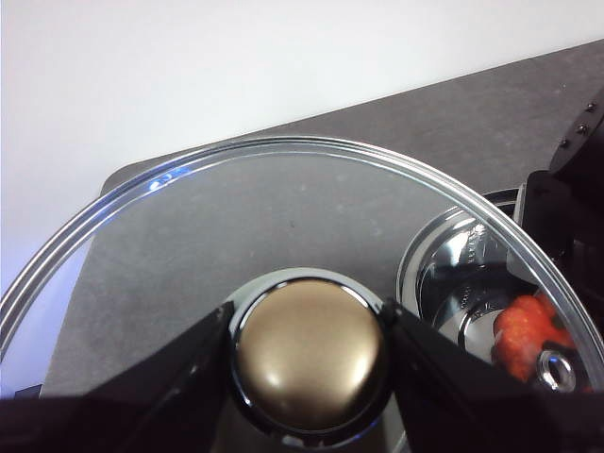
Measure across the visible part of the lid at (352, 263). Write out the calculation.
Actual size ≈ 20.1 cm
Edges: (25, 268), (551, 261)
Size in pixels = √((551 - 25)² + (268 - 261)²) = 526 px
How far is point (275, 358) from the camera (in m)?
0.10
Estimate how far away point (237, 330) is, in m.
0.11
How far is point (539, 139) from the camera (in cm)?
66.0
